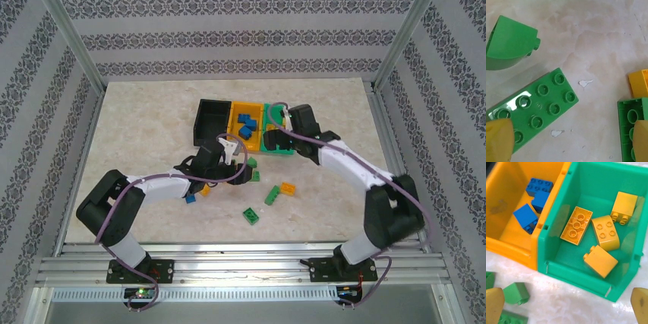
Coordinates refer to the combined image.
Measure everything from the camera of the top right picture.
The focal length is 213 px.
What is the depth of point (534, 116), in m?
0.143
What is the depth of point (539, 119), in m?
0.147
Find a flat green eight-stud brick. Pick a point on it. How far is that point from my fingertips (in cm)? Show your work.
Where the fingertips would meet: pixel (573, 130), depth ~ 9.4 cm
Flat green eight-stud brick: pixel (535, 105), depth ~ 15.0 cm
Ahead = object depth - fingertip depth = 15.0 - 9.4 = 5.6 cm
Right of the fingertips ~ -2.6 cm
Down from the fingertips ~ 0.3 cm
Straight-line distance = sqrt(ahead**2 + right**2 + down**2) = sqrt(5.6**2 + (-2.6)**2 + 0.3**2) = 6.2 cm
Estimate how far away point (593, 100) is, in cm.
19.9
